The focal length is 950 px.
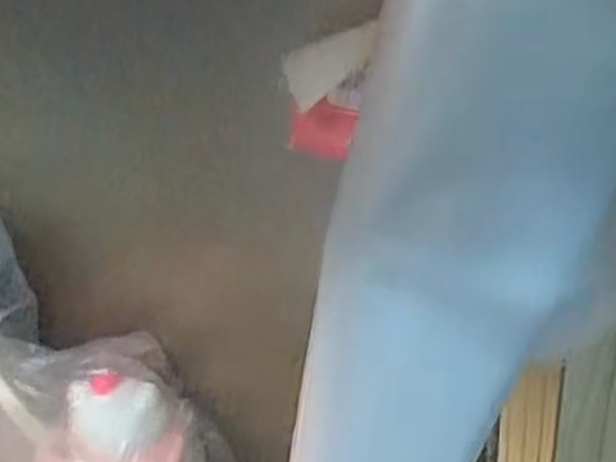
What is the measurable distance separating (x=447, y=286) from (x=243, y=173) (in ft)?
0.77

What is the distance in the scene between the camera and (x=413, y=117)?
297 mm

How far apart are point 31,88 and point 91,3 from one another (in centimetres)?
10.7

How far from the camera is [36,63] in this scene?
1.782 feet

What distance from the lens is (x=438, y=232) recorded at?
0.32 meters

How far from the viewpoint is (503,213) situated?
1.054 ft

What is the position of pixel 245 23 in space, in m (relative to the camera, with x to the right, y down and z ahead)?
(-0.027, -0.088, 0.404)

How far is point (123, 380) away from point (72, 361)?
35 mm

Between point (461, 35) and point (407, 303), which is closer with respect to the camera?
point (461, 35)

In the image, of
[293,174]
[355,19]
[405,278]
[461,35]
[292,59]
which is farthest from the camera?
[293,174]

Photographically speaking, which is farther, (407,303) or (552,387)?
(552,387)

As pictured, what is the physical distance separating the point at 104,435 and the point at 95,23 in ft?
0.82

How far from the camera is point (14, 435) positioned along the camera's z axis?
56.7 centimetres

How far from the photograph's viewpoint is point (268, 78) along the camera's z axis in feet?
1.46

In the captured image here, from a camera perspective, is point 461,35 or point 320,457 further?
point 320,457

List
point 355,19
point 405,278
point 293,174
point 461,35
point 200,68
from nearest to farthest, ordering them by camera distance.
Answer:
point 461,35
point 405,278
point 355,19
point 200,68
point 293,174

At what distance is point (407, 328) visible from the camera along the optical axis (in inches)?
13.52

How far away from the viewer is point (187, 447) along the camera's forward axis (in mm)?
592

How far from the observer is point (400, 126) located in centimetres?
30.0

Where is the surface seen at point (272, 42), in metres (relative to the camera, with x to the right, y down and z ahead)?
(-0.015, -0.081, 0.409)

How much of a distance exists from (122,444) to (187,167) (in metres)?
0.17

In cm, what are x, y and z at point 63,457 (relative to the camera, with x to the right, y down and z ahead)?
(-15.0, 13.9, 58.7)

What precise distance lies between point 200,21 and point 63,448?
0.953 feet
